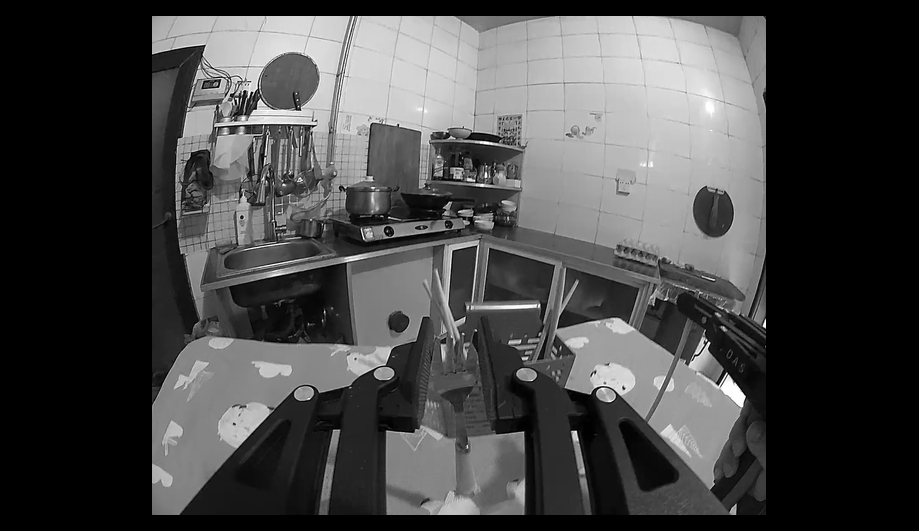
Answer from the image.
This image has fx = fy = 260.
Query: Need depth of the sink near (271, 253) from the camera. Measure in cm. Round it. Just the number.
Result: 94
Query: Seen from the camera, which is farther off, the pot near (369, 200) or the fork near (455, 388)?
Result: pot
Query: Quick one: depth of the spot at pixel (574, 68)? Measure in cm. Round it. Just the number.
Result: 147
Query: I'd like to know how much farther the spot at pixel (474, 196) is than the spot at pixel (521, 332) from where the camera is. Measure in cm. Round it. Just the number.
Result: 187
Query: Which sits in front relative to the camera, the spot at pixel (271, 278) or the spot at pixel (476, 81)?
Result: spot at pixel (271, 278)
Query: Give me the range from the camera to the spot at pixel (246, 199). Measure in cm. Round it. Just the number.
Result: 98
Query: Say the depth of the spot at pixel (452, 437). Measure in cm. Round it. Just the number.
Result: 29
